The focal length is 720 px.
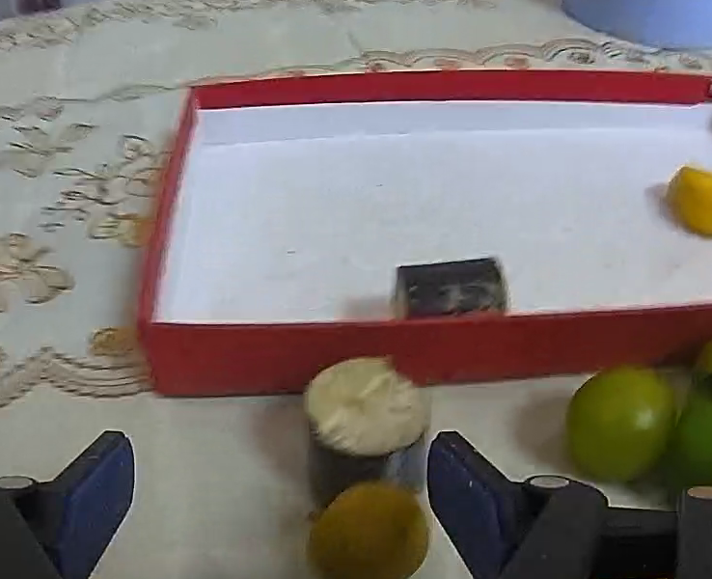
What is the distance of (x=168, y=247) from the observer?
26.8 centimetres

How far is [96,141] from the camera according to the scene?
38.3 cm

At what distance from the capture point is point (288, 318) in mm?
266

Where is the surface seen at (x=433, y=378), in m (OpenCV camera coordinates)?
(0.026, 0.029, 0.236)

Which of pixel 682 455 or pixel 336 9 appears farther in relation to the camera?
pixel 336 9

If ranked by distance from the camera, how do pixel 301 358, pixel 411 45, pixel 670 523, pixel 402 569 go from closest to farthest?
pixel 670 523
pixel 402 569
pixel 301 358
pixel 411 45

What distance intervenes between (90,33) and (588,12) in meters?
0.41

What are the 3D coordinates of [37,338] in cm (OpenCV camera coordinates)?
(-12.1, 1.9, 25.6)

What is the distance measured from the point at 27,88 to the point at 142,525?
369 mm

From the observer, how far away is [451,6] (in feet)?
1.88

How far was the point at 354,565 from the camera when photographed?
0.550 ft

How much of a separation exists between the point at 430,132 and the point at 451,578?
0.823 feet

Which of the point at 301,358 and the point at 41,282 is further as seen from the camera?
the point at 41,282

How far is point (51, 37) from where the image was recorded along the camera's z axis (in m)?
0.53

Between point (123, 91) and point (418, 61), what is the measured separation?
0.19 m

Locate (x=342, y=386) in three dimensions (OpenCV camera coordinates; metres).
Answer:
(-0.004, 0.027, 0.203)

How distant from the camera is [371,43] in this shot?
1.611 ft

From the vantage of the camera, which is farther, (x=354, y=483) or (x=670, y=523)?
(x=354, y=483)

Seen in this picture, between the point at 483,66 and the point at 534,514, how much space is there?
0.41 meters

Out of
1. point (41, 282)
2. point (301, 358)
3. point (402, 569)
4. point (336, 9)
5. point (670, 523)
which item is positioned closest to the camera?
point (670, 523)

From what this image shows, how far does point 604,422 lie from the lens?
198mm

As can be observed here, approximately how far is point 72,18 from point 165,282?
17.05 inches

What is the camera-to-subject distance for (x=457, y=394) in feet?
0.78
